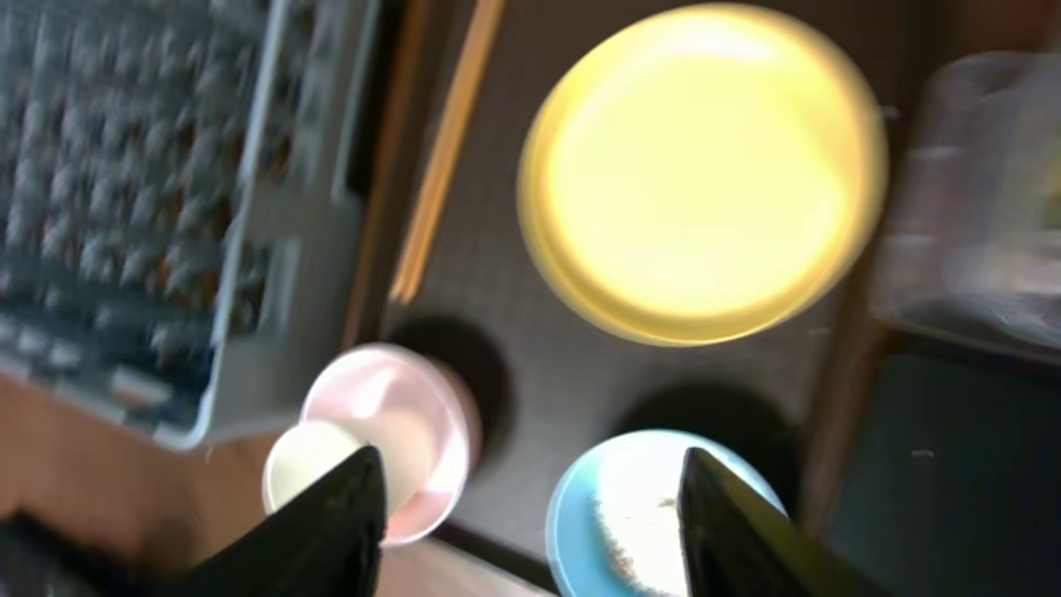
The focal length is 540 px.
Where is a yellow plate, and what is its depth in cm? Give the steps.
Pixel: (702, 165)
Endpoints: (519, 174), (882, 174)
Size in the image = 882 - 519 = 363 px
Real size ≈ 19.5 cm
Distance from the camera = focal length * real size / size in the image = 540 * 19.5 / 363 = 29.0 cm
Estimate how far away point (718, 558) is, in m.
0.077
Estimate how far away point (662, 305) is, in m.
0.314
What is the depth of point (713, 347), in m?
0.310
